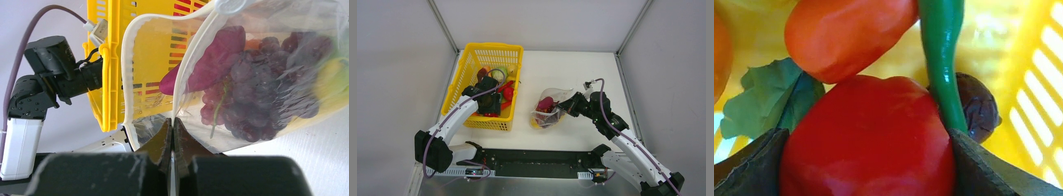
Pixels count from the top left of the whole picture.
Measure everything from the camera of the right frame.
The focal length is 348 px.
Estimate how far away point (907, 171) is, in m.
0.107
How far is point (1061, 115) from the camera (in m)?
0.180
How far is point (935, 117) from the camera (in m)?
0.130
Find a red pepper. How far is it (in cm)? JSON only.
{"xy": [868, 178], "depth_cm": 10.6}
